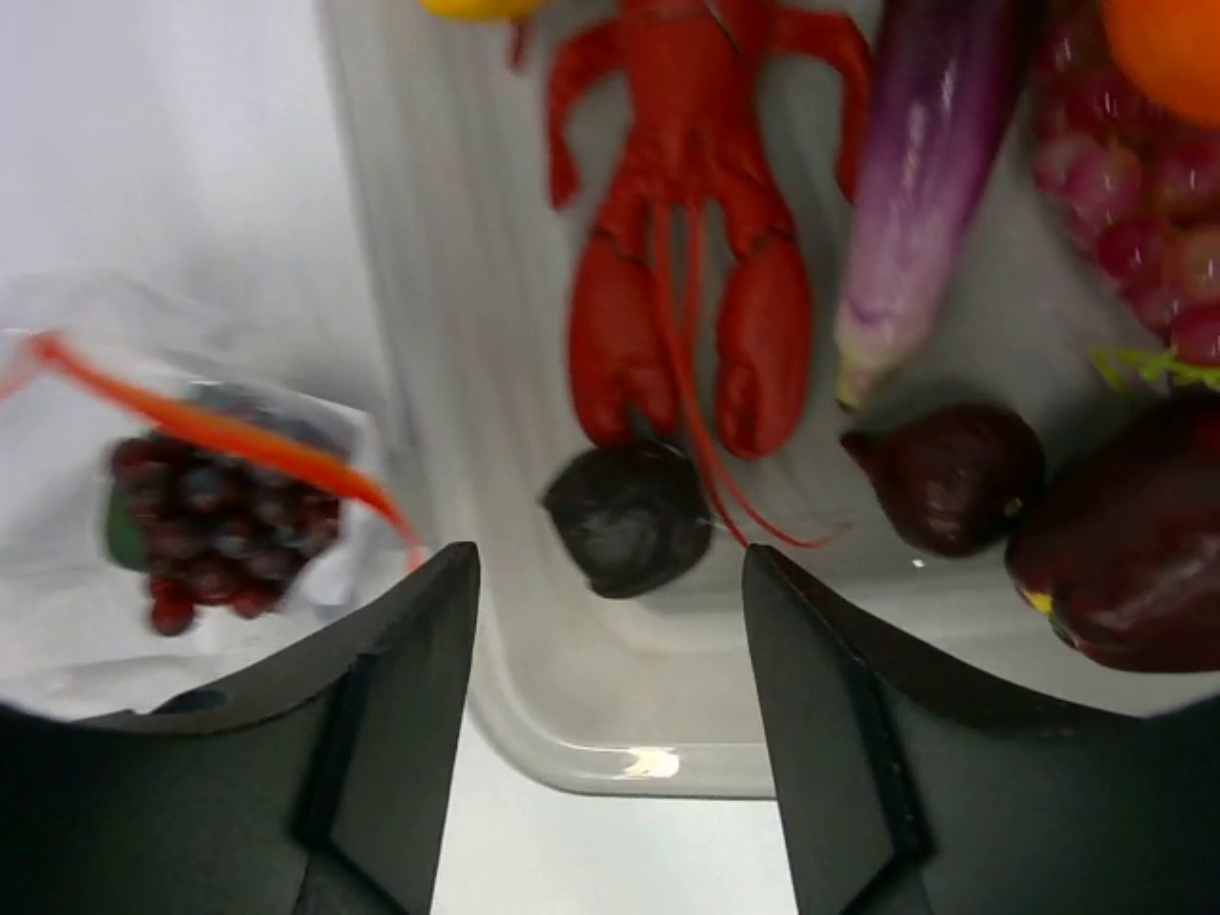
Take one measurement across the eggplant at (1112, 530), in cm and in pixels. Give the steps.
Real size: about 6.4 cm
Endpoints: (1112, 439), (1112, 666)
Size in pixels = 666 - 439 = 227 px
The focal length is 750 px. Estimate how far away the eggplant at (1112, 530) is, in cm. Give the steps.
Depth = focal length * real size / size in pixels = 750 * 6.4 / 227 = 21.1 cm
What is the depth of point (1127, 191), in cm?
19.8
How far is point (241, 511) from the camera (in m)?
0.299
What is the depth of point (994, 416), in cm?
23.2
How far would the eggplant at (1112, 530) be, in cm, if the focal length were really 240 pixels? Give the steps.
Depth = focal length * real size / size in pixels = 240 * 6.4 / 227 = 6.8 cm
